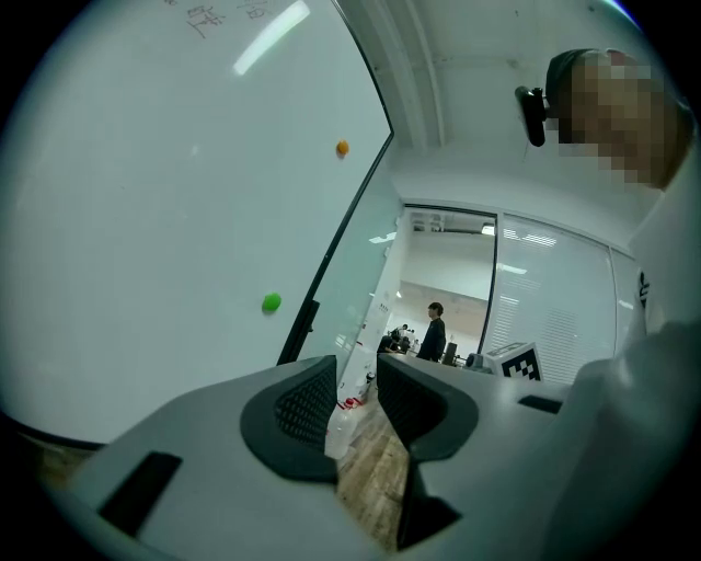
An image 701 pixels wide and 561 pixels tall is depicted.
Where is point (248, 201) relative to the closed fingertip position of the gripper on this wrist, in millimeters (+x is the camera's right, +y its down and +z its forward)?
(-134, -146, 65)

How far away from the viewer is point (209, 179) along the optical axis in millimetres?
130

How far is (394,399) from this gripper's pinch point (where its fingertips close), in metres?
0.038

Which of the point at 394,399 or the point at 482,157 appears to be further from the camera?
the point at 482,157

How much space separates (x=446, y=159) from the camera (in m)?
1.473

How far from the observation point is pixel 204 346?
160 mm

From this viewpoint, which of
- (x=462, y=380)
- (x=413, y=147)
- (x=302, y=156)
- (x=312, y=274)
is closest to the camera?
(x=462, y=380)

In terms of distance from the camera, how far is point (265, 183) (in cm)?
18.6

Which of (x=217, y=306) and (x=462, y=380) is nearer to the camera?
(x=462, y=380)

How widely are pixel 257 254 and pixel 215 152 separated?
0.442ft

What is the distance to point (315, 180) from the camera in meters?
0.254

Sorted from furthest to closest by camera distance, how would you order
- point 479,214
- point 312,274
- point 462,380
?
point 479,214
point 312,274
point 462,380

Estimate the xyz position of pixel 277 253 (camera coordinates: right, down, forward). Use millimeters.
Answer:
(-107, -33, 232)

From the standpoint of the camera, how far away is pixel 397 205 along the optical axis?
153.8 cm

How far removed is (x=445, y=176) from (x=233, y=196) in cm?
190.9

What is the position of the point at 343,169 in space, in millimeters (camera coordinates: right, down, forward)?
(-14, -216, 301)

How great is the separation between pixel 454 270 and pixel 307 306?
2591mm

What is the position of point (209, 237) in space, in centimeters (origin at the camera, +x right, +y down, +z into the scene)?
(-15.6, -4.3, 14.9)

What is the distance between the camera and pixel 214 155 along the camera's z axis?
0.124 m

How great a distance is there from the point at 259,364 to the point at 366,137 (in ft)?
1.736

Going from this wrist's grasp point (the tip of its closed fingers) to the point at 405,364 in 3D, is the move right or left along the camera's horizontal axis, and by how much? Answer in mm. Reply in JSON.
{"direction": "right", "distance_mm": 24}

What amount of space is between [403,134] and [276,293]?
237.1 centimetres

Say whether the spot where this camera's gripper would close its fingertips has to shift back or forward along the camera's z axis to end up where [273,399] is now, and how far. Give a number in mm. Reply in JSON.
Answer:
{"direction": "back", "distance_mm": 54}

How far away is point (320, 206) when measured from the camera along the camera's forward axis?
27.8 cm

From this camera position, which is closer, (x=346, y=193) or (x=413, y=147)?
(x=346, y=193)

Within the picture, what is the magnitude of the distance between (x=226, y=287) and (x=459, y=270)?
9.016 ft

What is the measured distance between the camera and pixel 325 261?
32.5 centimetres
